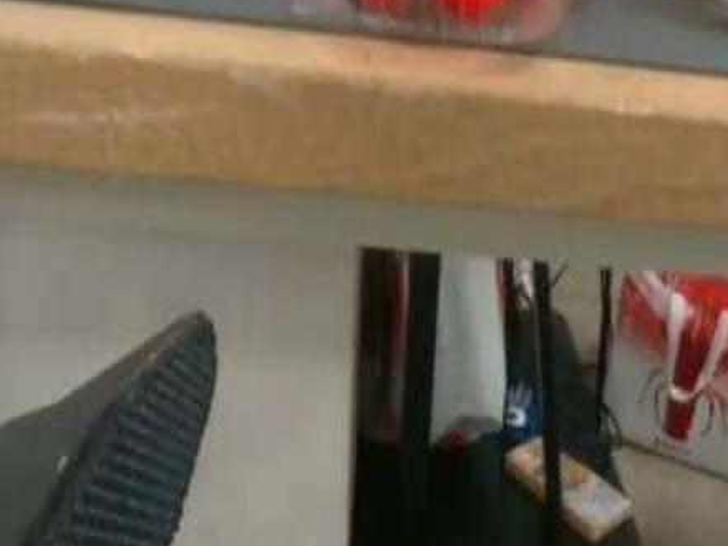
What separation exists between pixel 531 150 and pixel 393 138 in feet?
0.097

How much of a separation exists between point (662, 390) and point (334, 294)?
28.56 inches

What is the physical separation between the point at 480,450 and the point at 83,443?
3.963ft

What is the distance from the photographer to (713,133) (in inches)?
6.61

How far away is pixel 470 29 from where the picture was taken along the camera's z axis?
0.193 meters

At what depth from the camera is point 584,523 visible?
3.637 feet

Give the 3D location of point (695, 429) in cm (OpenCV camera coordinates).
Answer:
(58.0, 20.5, 134.4)

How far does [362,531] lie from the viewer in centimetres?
111.0

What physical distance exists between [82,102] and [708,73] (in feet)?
0.489

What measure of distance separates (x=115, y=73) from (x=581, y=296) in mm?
1788

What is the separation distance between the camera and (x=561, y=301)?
1830 mm

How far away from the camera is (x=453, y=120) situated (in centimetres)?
17.2

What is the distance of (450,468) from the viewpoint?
4.012 feet

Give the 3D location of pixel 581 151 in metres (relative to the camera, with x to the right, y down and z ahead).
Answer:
(0.048, -0.019, 0.171)

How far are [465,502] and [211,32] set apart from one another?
1.033m

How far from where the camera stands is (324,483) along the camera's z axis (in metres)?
0.957

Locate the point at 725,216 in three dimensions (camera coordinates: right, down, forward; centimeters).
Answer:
(8.2, -0.9, 17.2)

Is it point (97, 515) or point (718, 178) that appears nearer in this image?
point (97, 515)

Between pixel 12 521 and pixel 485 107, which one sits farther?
pixel 485 107

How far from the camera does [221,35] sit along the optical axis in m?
0.190

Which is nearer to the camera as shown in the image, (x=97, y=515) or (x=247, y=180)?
(x=97, y=515)
